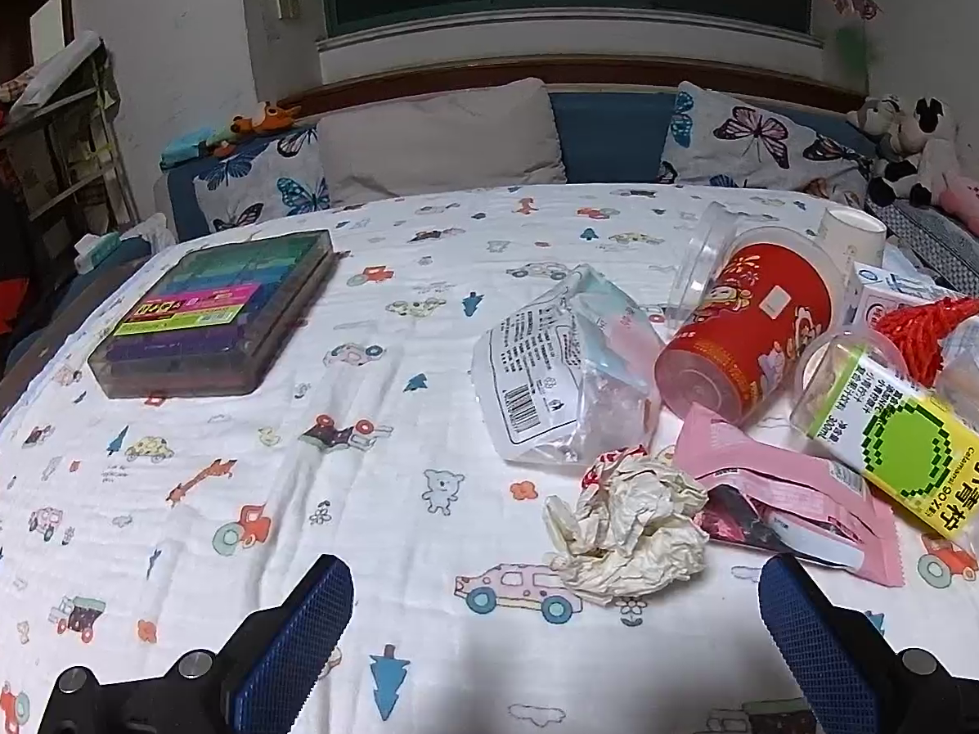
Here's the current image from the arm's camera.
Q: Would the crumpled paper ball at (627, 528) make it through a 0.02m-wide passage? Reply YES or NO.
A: NO
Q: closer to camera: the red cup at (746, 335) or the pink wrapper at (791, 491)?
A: The pink wrapper
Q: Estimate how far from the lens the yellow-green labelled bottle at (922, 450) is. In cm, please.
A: Approx. 19.1cm
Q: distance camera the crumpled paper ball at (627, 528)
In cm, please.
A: Approx. 17.6cm
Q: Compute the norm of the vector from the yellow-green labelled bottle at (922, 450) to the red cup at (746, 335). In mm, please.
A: Approx. 107mm
